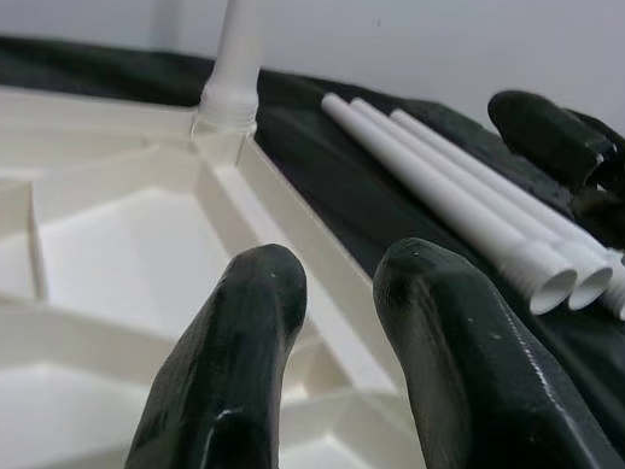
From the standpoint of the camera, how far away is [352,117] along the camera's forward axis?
0.554m

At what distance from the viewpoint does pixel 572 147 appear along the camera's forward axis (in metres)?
0.233

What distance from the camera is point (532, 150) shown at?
0.248 m

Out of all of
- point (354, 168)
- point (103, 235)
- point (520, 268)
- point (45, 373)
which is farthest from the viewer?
point (354, 168)

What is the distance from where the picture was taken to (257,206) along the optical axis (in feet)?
1.138

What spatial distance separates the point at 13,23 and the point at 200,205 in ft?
1.098

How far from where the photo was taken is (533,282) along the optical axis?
14.51 inches

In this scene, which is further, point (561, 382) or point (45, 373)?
point (45, 373)

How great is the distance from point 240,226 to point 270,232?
0.021 metres

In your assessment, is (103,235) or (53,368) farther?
(103,235)

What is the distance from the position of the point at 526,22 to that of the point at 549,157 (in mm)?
723

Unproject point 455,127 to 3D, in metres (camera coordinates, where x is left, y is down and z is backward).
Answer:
(-0.216, -0.162, -0.750)

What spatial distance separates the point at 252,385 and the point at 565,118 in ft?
0.763

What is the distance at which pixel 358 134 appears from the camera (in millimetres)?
540

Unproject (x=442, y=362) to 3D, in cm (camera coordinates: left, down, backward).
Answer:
(-1.8, 1.7, -6.7)

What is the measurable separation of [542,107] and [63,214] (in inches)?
10.46

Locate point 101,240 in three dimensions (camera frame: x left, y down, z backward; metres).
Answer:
(0.121, 0.004, -0.279)

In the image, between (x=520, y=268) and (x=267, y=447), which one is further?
(x=520, y=268)

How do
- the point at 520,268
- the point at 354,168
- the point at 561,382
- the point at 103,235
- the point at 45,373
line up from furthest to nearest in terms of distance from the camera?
the point at 354,168, the point at 520,268, the point at 103,235, the point at 45,373, the point at 561,382

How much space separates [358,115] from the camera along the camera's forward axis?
55.9 centimetres

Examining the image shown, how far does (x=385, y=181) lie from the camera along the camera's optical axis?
49.4 centimetres

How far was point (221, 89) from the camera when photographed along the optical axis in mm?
372

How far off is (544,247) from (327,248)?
0.191m
